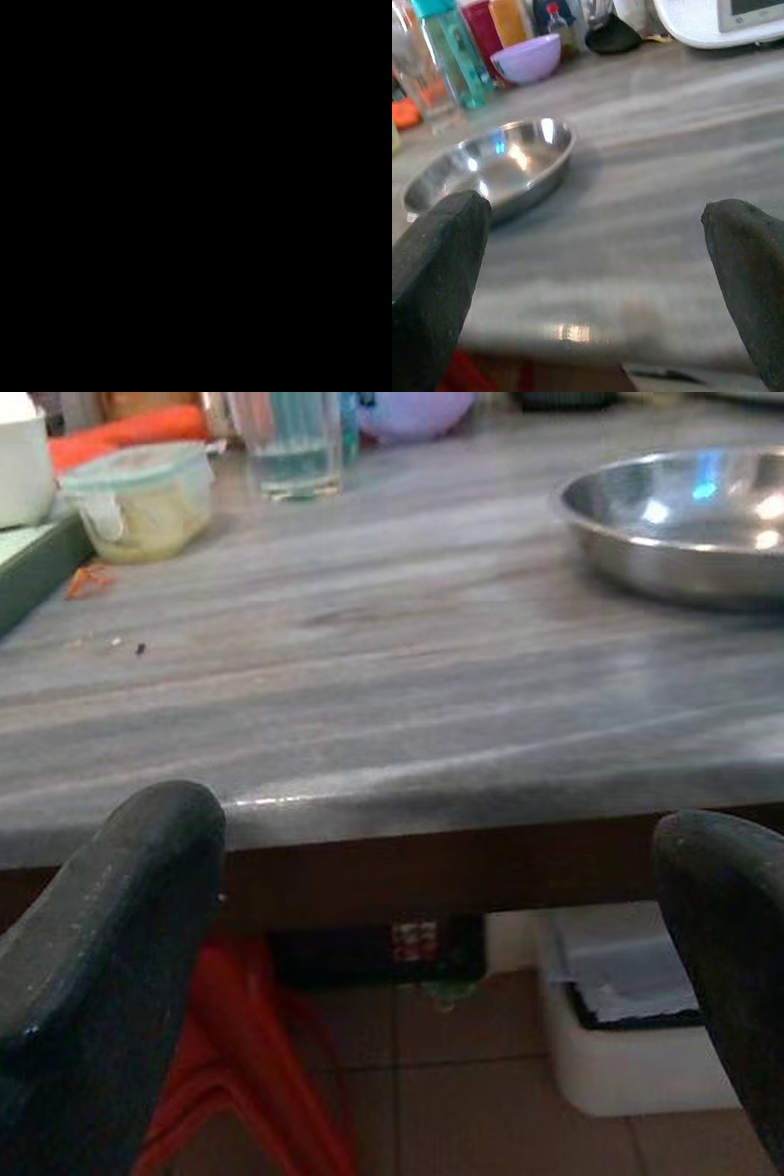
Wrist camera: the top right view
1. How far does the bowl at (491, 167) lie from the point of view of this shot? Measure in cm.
The camera is 30.1 cm from the bowl at (491, 167).
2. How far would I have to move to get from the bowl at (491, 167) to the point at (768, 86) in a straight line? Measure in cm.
I get 25.7 cm.
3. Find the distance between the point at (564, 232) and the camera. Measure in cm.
20.9 cm from the camera.
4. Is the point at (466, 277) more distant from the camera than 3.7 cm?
yes
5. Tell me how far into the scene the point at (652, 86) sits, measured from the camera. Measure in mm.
About 392 mm.
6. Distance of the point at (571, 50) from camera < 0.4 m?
no
